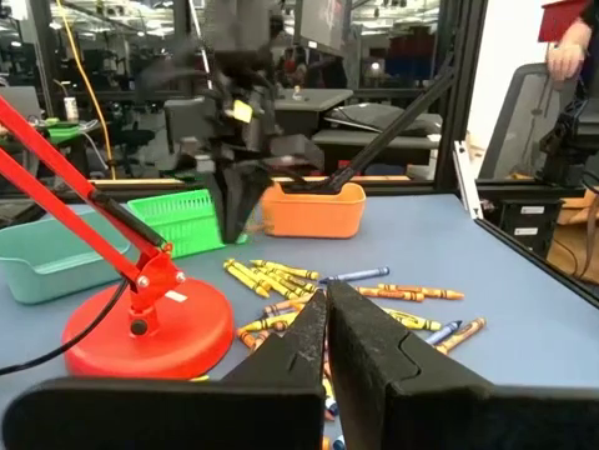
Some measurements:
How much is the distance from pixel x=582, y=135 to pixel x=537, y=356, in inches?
approximately 20.8 in

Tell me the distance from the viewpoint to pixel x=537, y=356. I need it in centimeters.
approximately 36.0 cm

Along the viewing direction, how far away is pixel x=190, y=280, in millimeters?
approximately 406 mm

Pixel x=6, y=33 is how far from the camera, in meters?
approximately 2.787 m

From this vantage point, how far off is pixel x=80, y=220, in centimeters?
approximately 26.6 cm

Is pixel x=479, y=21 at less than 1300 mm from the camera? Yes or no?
yes

